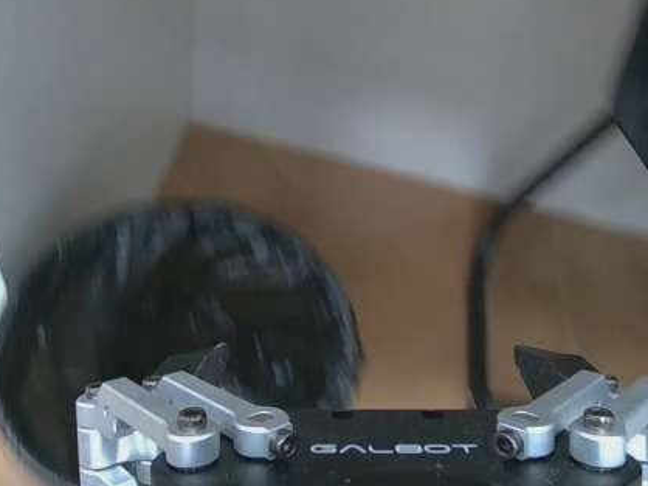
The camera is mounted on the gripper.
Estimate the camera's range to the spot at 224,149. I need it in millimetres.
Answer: 907 millimetres
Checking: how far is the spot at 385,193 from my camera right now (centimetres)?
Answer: 90.8 centimetres
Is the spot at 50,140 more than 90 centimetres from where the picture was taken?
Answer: nope
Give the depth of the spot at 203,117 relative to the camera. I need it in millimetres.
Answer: 923 millimetres
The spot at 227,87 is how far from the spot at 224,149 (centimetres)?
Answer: 9.2 centimetres
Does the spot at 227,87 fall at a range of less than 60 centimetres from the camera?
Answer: nope
